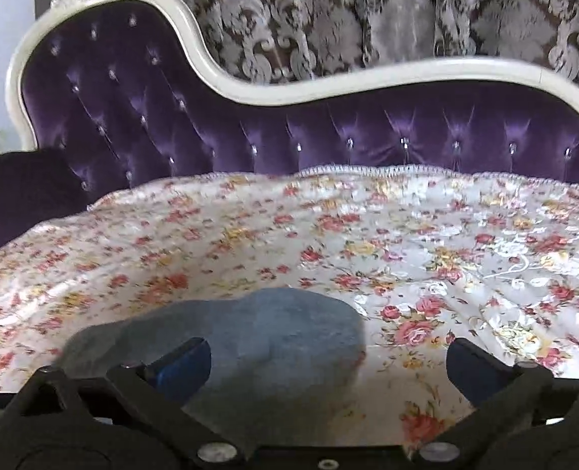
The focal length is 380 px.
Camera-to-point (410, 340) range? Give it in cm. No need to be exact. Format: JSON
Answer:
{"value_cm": 23}
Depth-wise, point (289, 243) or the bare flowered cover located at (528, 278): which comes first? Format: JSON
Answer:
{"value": "bare flowered cover located at (528, 278)"}
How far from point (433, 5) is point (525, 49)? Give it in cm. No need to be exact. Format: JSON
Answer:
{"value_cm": 17}
